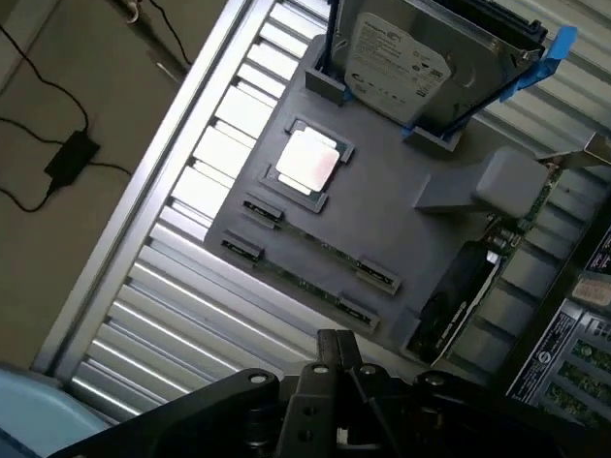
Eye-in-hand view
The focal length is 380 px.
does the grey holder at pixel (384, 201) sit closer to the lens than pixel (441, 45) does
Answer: No.
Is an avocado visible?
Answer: No.
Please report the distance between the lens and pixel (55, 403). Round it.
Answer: 0.30 metres.
